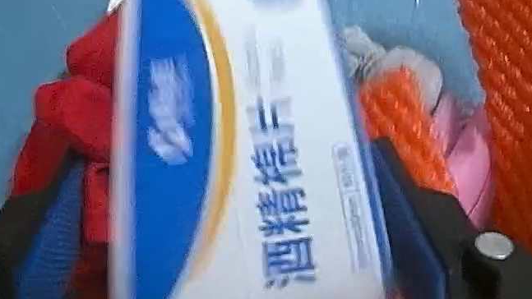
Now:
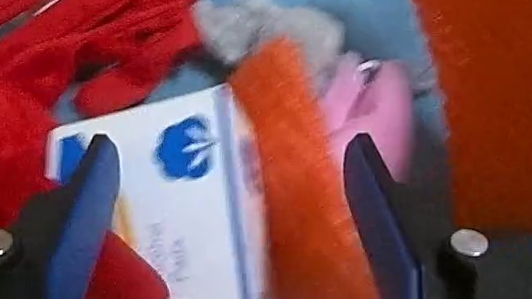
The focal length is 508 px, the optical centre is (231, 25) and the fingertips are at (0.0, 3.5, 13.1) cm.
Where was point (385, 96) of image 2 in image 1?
[476, 136]
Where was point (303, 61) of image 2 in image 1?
[418, 104]
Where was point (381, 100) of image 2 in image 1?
[475, 141]
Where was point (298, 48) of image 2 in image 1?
[411, 91]
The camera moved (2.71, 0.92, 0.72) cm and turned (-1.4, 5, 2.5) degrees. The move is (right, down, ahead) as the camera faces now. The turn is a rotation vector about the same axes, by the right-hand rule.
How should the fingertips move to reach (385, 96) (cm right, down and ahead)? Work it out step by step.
In image 1: (476, 136)
Lens distortion: too large to triangulate
Estimated depth ≈ 19.4 cm
Right of the camera ≈ 6.1 cm
Down from the camera ≈ 2.8 cm
Offset = (right, down, depth) − fingertips = (6.1, 2.8, 19.4) − (0.0, 3.5, 13.1) = (6.1, -0.7, 6.3) cm
Between the fingers? no
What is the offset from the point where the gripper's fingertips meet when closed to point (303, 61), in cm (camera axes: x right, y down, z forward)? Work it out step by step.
In image 1: (418, 104)
Lens distortion: too large to triangulate
Estimated depth ≈ 17.0 cm
Right of the camera = (x − centre x) × depth / focal length = (303 − 231) × 17.0 / 508 = 2.4 cm
Down from the camera = (y − centre y) × depth / focal length = (61 − 25) × 17.0 / 508 = 1.2 cm
Offset = (right, down, depth) − fingertips = (2.4, 1.2, 17.0) − (0.0, 3.5, 13.1) = (2.4, -2.3, 3.9) cm
Between the fingers? no
